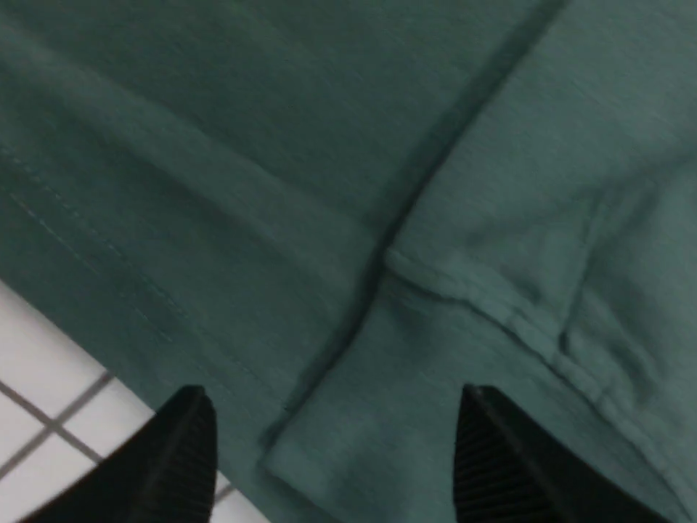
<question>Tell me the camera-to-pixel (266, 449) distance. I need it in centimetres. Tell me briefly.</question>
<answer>14.1 cm.</answer>
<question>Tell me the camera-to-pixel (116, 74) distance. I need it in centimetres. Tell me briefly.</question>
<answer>11.6 cm.</answer>
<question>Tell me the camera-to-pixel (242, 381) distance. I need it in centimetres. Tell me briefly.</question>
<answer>13.4 cm.</answer>
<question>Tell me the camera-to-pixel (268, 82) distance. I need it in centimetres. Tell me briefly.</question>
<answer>11.6 cm.</answer>
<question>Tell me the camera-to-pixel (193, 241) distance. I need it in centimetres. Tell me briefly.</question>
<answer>12.5 cm.</answer>
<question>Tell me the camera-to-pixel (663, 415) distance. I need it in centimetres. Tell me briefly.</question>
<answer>14.2 cm.</answer>
